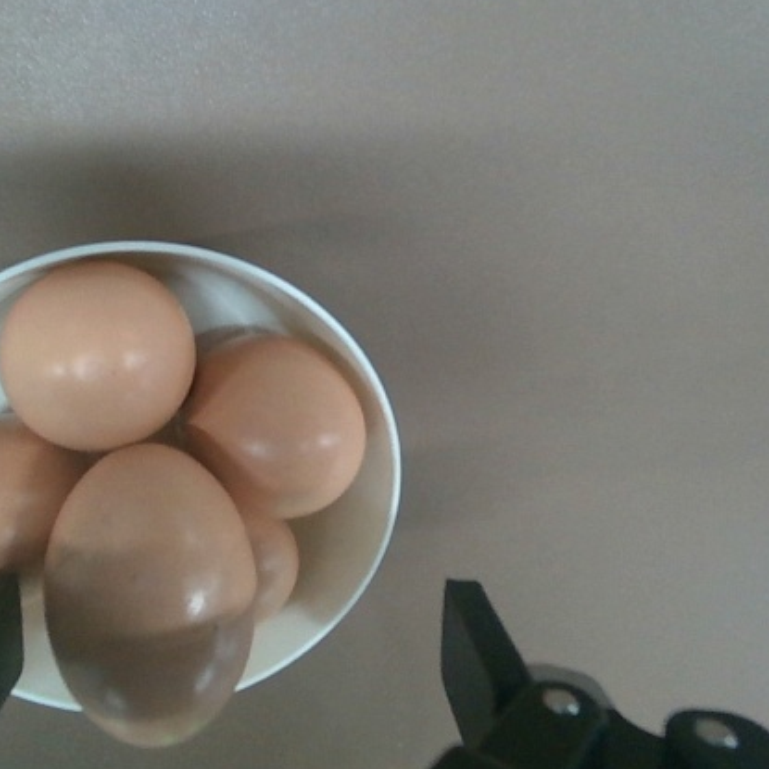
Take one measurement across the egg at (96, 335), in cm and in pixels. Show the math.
Physical span ≈ 4.0 cm
Edge pixels: (96, 260), (96, 449)
Apparent span = 449 − 260 = 189 px
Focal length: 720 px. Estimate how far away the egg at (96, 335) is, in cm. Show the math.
Depth = focal length × physical span / apparent span = 720 × 4.0 / 189 = 15.2 cm
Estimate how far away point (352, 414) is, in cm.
16.0
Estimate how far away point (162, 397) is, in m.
0.150
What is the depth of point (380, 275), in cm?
20.1
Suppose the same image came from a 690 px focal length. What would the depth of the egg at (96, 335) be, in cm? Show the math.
Depth = focal length × physical span / apparent span = 690 × 4.0 / 189 = 14.6 cm
